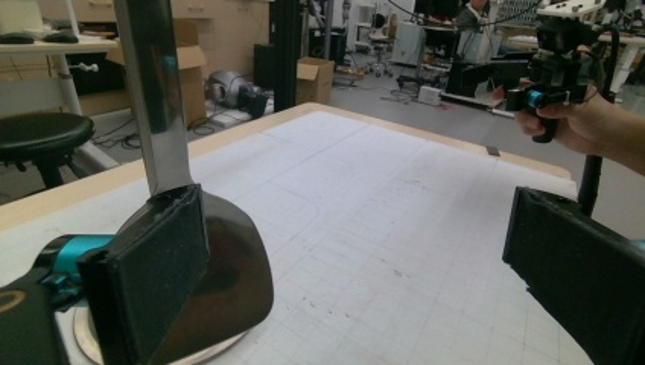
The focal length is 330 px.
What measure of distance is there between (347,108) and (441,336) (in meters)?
2.843

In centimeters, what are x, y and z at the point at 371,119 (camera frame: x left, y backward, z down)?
(-12.1, -78.8, -14.8)

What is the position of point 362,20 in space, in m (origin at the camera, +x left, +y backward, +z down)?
(-0.568, -4.492, -2.201)

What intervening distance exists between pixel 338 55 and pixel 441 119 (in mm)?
1745

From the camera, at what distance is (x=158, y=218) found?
0.070 m

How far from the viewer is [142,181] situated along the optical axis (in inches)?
16.61

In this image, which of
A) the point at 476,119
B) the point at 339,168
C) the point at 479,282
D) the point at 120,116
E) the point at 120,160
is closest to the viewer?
the point at 479,282

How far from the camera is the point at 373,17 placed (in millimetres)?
4288

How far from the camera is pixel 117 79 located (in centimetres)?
231.8

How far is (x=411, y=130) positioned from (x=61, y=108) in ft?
5.599

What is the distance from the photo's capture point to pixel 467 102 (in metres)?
3.541

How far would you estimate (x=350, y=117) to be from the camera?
0.779 meters

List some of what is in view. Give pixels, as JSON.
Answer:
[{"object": "spatula", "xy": [216, 259]}]

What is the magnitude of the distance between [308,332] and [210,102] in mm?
2515

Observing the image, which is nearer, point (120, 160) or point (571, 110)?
point (571, 110)

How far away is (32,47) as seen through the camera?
1138mm

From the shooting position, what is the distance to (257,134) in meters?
0.594

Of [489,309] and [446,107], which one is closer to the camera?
[489,309]
